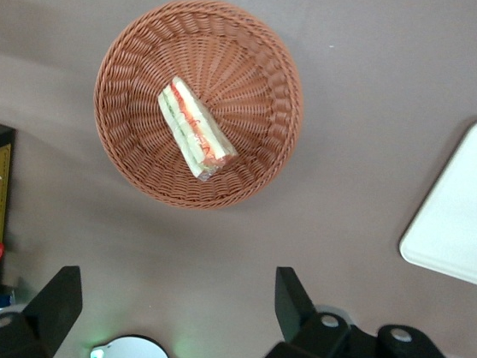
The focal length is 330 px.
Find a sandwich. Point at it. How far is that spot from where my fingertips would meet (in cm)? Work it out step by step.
Where the fingertips would meet: pixel (181, 271), depth ≈ 16.3 cm
Sandwich: pixel (196, 127), depth ≈ 43.1 cm
Forward = object depth − fingertip depth = 43.1 − 16.3 = 26.8 cm
Right of the fingertips ≈ 0.0 cm
Down from the fingertips ≈ -10.2 cm
Straight-line distance = √(forward² + right² + down²) = √(26.8² + 0.0² + (-10.2)²) = 28.7 cm
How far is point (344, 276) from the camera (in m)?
0.596
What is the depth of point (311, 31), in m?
0.470
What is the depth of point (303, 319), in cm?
11.2
